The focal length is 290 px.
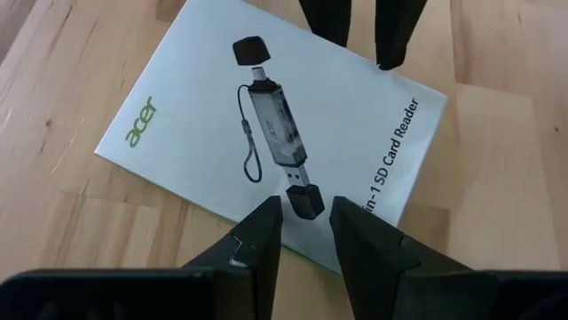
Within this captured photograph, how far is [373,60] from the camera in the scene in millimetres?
114

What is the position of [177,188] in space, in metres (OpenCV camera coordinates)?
(-0.037, 0.009, 0.096)

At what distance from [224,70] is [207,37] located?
0.017 metres

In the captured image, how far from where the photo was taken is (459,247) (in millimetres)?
103

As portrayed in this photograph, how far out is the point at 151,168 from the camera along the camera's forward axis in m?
0.098

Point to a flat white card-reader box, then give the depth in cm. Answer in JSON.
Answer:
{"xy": [265, 116], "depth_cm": 10.3}

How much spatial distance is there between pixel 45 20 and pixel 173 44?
0.053 metres

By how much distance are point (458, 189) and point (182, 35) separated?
0.403 ft

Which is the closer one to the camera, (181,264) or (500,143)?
(181,264)

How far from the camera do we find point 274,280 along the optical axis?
0.083 m

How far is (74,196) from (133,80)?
0.153 ft

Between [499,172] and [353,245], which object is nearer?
[353,245]

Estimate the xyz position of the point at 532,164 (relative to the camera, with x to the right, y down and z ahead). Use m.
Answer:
(0.099, 0.001, 0.114)

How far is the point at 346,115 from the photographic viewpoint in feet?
0.354

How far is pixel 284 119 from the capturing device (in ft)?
0.336

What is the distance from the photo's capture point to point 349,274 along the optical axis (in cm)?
8.6

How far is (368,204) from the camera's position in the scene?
102mm
